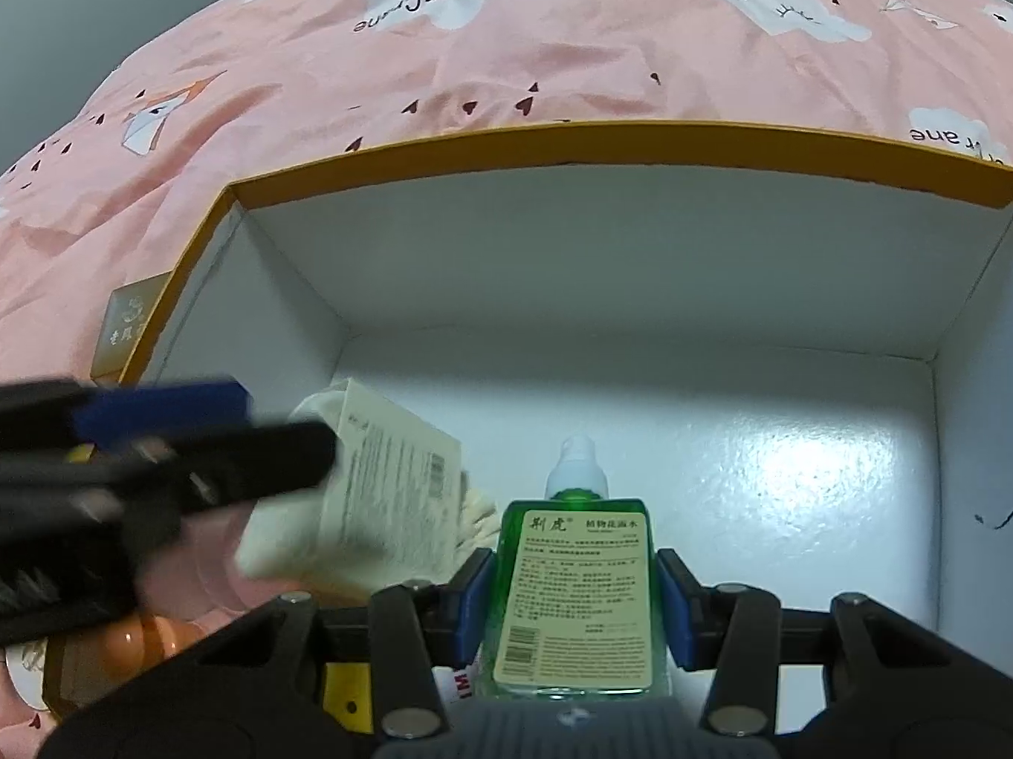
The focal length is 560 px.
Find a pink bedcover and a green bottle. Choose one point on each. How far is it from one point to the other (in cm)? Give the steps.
Pink bedcover: pixel (371, 38), depth ≈ 39.8 cm
Green bottle: pixel (574, 621), depth ≈ 11.5 cm
Offset across the image ≈ 45.0 cm
Depth offset = 39.8 - 11.5 = 28.3 cm
Total distance = √(offset across the image² + depth offset²) = √(45.0² + 28.3²) = 53.2 cm
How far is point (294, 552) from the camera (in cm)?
14.7
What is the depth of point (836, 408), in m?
0.21
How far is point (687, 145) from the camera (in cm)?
14.6
